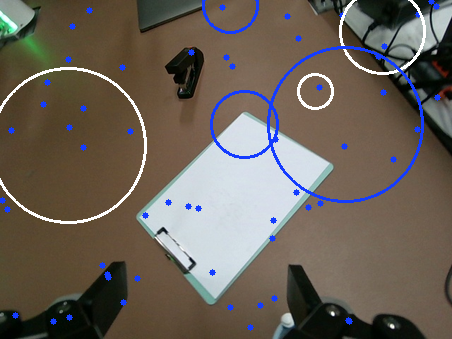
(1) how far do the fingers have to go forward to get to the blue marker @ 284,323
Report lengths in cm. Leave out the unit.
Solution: 10.8
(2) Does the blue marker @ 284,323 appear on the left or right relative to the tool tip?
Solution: right
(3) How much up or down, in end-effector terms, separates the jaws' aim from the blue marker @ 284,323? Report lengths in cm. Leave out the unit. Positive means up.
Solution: -11.5
